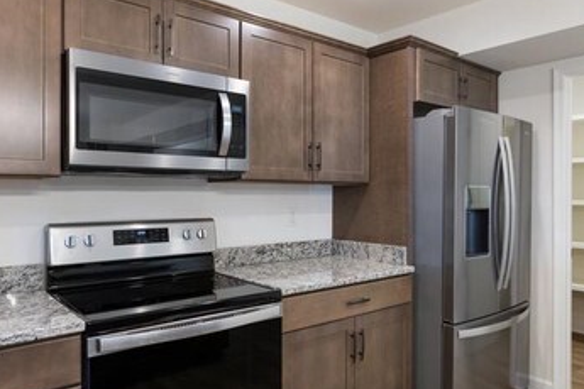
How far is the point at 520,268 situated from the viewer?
115 inches

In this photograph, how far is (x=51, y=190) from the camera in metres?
2.10

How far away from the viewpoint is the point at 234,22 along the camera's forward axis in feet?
7.56

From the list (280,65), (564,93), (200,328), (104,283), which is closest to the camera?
(200,328)

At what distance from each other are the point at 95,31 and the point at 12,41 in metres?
0.30

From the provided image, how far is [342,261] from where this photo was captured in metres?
2.87

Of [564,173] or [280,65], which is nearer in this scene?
[280,65]

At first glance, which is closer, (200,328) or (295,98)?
(200,328)

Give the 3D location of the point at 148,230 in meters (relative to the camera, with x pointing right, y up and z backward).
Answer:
(-0.67, -0.17, -2.21)

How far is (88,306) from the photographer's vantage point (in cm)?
167

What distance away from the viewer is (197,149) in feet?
6.94

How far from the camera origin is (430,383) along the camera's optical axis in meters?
2.61

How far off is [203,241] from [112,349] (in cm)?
89

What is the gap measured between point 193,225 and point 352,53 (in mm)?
1392

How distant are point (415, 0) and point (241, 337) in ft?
7.25

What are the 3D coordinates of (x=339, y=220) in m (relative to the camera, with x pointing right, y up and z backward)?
(0.32, -0.18, -3.12)

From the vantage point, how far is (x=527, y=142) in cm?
297

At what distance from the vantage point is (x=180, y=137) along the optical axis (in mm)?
2067

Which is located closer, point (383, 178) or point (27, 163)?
point (27, 163)

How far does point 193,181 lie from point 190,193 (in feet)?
0.21

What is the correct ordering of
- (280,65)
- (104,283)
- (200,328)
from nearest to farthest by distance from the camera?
(200,328) → (104,283) → (280,65)

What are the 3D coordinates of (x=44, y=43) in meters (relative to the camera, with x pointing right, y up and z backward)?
(-0.92, 0.56, -1.80)

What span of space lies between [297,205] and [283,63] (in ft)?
2.98
